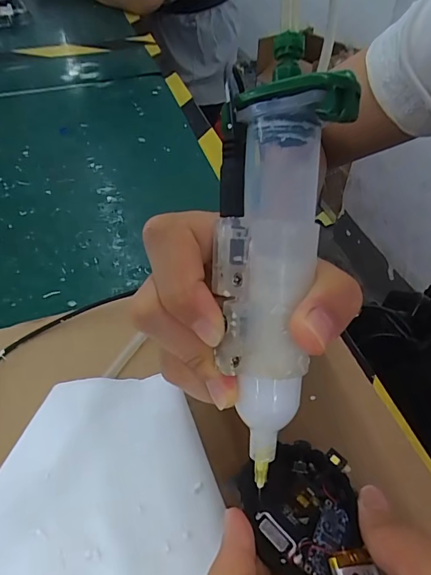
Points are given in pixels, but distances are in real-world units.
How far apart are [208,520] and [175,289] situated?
0.110m

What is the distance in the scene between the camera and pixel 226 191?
0.139 metres

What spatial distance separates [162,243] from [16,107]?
16.84 inches

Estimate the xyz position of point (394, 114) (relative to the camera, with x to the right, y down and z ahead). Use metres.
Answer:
(0.120, -0.115, 0.281)

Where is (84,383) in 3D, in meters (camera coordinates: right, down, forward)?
(-0.068, 0.050, 0.218)

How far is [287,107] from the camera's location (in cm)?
13.3

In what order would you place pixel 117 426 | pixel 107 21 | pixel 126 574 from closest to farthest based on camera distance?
pixel 126 574 < pixel 117 426 < pixel 107 21

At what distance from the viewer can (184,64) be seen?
2.809 feet

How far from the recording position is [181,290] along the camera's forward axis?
0.136 metres

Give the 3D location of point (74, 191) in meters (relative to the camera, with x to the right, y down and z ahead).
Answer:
(-0.121, -0.082, 0.362)

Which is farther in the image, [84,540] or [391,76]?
[391,76]

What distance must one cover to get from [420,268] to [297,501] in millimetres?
991

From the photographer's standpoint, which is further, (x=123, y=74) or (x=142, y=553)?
(x=123, y=74)

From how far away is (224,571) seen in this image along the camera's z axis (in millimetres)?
135

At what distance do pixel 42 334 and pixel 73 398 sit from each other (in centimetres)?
5.8

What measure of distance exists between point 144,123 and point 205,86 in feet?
1.802

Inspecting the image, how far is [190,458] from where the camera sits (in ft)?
0.645

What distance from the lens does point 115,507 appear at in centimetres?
18.6

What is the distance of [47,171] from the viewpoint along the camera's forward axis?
377 millimetres

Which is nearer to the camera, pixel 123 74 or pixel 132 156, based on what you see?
pixel 132 156

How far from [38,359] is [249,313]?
155mm

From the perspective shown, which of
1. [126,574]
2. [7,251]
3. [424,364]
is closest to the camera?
[126,574]

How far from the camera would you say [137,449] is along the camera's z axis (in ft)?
0.652
